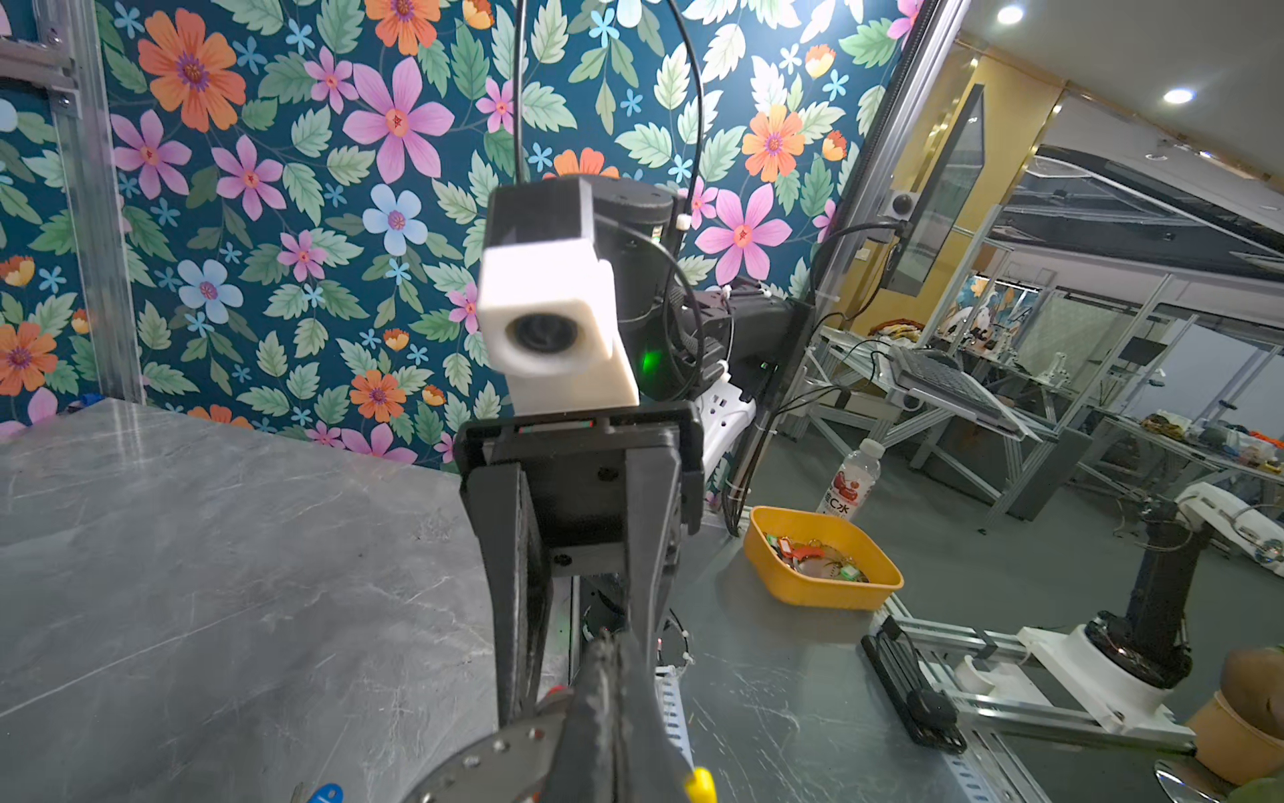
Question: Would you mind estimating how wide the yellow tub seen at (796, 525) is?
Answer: Around 26.2 centimeters across.

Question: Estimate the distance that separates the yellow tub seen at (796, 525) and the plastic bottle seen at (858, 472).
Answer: Looks like 16.7 centimeters.

